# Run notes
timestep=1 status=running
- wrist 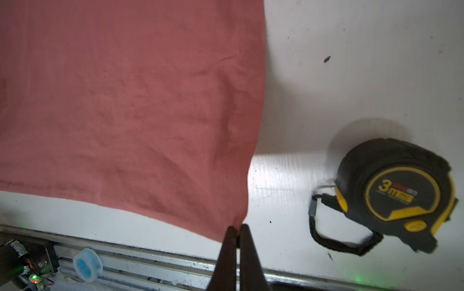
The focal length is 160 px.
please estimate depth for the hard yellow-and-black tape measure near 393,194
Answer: About 4.4 inches
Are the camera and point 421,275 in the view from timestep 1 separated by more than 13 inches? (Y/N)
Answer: N
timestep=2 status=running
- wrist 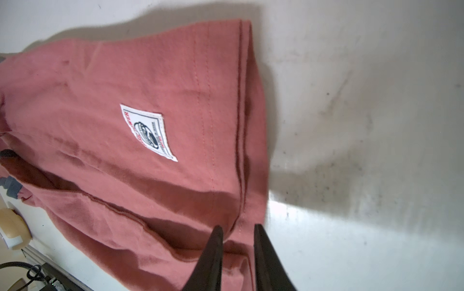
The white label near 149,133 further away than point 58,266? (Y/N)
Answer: N
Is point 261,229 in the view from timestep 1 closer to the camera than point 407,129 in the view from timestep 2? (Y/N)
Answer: N
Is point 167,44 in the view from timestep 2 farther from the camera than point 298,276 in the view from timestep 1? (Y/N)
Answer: N
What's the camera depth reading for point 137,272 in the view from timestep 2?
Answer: About 7.9 inches
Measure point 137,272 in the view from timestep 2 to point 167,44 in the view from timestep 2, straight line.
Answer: About 9.5 inches
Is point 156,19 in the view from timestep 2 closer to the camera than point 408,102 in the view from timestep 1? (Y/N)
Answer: Y
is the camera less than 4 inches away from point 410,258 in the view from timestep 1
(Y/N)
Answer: N
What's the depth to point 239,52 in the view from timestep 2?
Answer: About 3.2 inches
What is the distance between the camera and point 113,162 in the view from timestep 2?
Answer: About 6.1 inches
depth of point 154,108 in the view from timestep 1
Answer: About 6.5 inches
